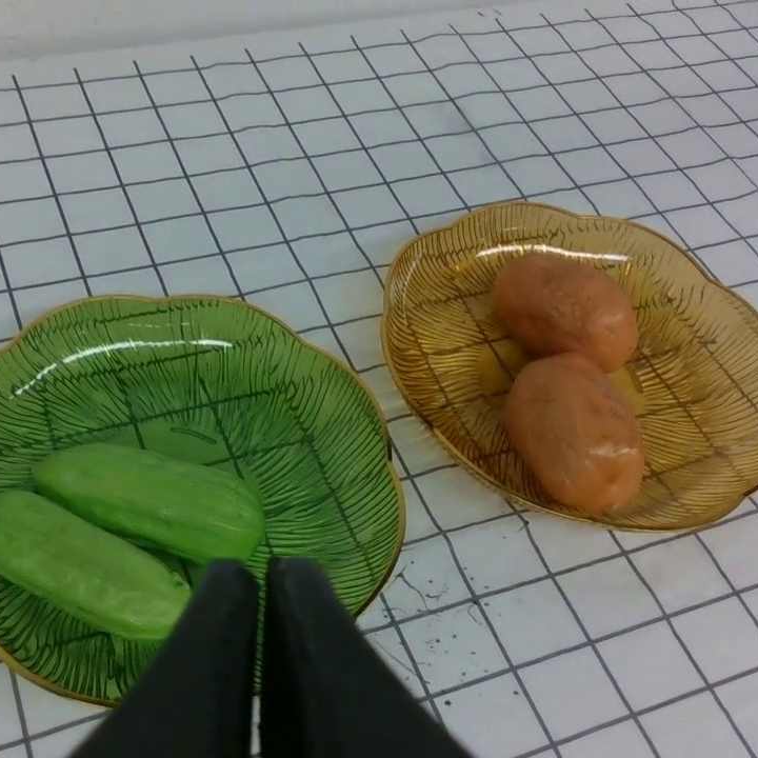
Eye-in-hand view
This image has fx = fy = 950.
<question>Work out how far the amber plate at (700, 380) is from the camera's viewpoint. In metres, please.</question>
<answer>Roughly 0.612 m from the viewpoint.</answer>
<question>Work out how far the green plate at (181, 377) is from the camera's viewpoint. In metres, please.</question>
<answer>Roughly 0.566 m from the viewpoint.</answer>
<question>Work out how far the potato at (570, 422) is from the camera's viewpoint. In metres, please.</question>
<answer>Roughly 0.514 m from the viewpoint.</answer>
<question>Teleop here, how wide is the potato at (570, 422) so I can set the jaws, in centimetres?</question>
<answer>About 6.2 cm.</answer>
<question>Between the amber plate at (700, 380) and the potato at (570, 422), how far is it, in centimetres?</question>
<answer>Around 15.4 cm, point to point.</answer>
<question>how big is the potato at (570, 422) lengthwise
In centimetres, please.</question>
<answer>9.2 cm or so.</answer>
